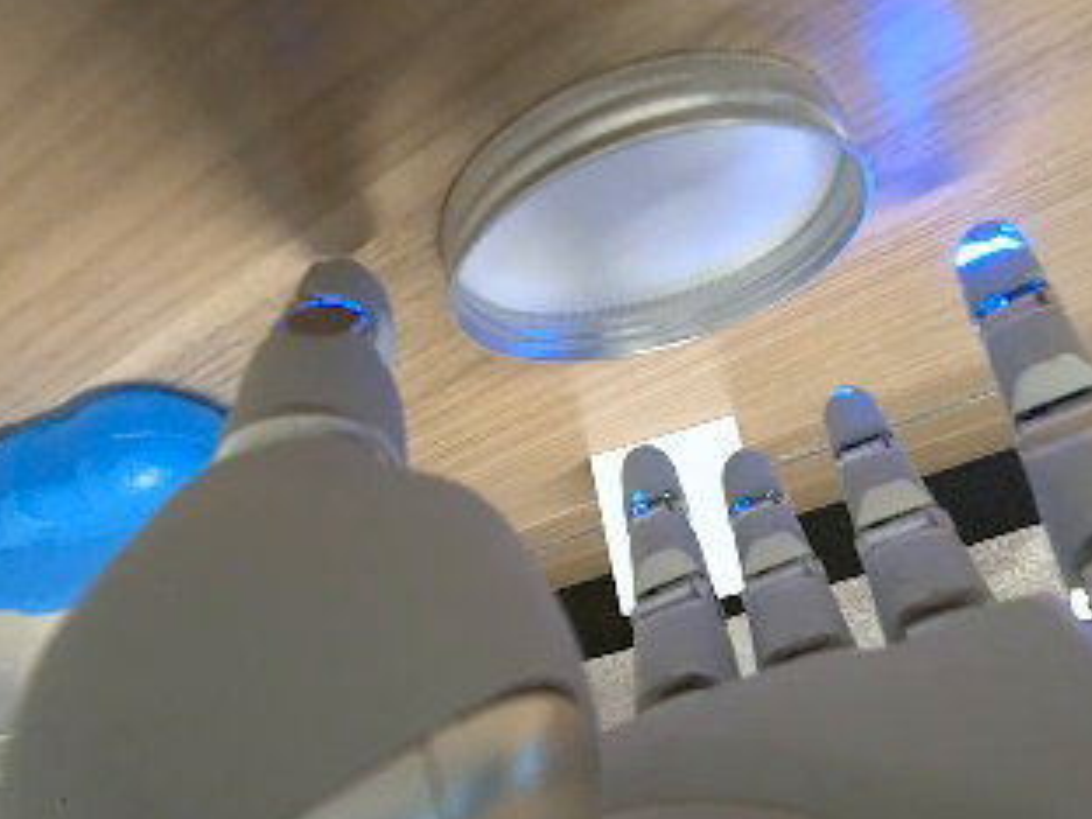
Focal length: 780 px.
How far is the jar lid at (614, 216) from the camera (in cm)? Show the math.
Real size ≈ 7.7 cm
Opposite edges: (447, 273), (845, 140)
Apparent size = √((845 − 447)² + (273 − 140)²) = 420 px
Depth = focal length × real size / apparent size = 780 × 7.7 / 420 = 14.3 cm
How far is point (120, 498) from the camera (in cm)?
18.5
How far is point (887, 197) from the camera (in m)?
0.18
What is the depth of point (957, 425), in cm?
47.1
